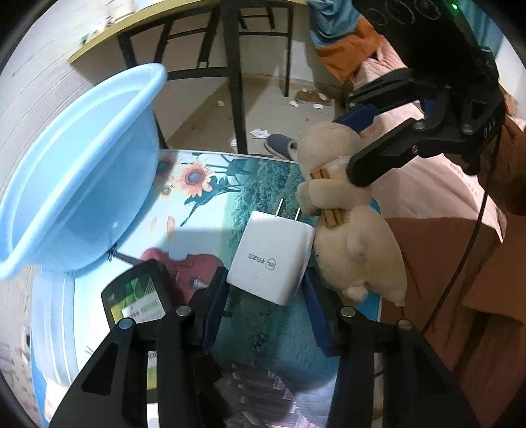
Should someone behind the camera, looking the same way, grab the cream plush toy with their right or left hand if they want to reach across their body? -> left
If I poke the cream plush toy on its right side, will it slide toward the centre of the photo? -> yes
